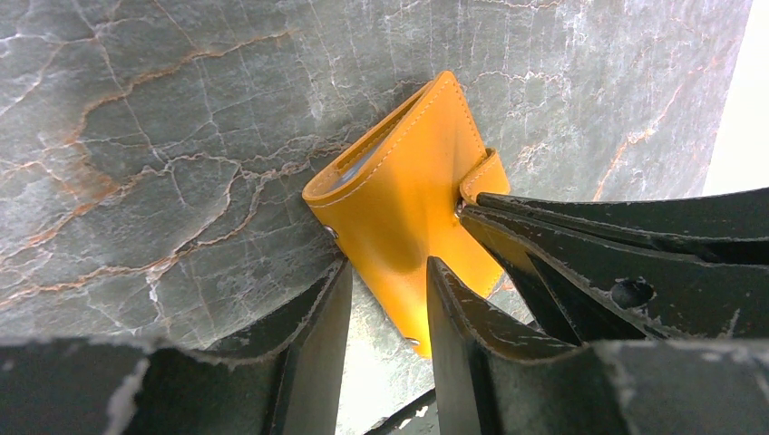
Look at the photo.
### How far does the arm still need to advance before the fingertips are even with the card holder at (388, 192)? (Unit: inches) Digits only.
0.4

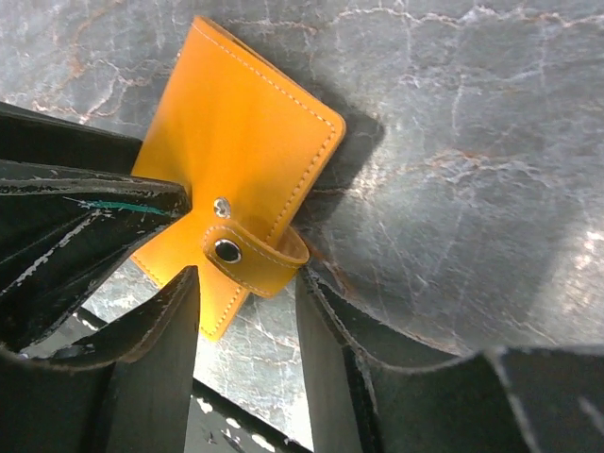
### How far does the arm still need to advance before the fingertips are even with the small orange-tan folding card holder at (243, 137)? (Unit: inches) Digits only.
1.4

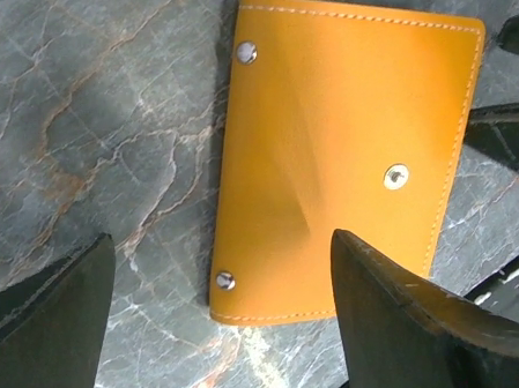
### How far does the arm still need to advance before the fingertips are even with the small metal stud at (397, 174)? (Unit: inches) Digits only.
1.0

